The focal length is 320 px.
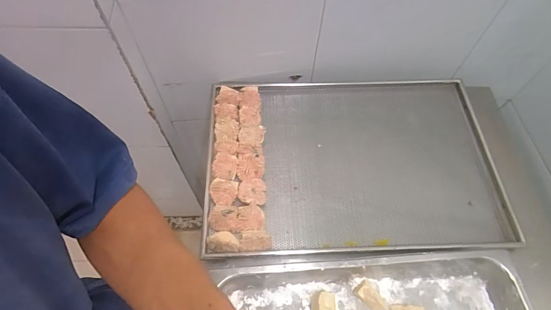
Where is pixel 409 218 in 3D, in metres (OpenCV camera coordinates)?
(0.271, 0.129, 0.659)

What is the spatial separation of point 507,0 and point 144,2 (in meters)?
0.768

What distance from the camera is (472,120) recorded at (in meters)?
0.795

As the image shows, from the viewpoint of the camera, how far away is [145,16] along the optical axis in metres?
0.668

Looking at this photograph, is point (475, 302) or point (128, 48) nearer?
point (475, 302)

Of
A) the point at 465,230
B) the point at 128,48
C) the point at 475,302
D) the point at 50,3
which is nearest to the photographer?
the point at 50,3

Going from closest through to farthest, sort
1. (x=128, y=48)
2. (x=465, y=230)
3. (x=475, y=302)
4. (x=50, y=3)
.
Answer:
1. (x=50, y=3)
2. (x=475, y=302)
3. (x=465, y=230)
4. (x=128, y=48)

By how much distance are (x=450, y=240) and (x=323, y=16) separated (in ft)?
1.754

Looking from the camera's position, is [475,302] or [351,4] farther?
[351,4]

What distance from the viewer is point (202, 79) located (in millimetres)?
838

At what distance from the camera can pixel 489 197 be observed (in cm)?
70.3

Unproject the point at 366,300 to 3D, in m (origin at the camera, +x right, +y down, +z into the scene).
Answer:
(0.155, 0.249, 0.554)

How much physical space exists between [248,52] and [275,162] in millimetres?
318

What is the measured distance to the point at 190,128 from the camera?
1.012 m

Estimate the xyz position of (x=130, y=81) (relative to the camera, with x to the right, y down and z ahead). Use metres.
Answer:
(-0.305, -0.155, 0.683)

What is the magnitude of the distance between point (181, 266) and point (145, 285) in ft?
0.113

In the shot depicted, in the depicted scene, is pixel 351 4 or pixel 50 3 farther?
pixel 351 4

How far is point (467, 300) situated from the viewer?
59.1 cm

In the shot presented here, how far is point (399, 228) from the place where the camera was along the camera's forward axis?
64.6cm

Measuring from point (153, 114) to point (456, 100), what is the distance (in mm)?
749

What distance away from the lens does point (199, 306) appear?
0.254 m

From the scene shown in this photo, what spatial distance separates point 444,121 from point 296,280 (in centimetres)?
51.5

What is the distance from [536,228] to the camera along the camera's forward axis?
691 millimetres
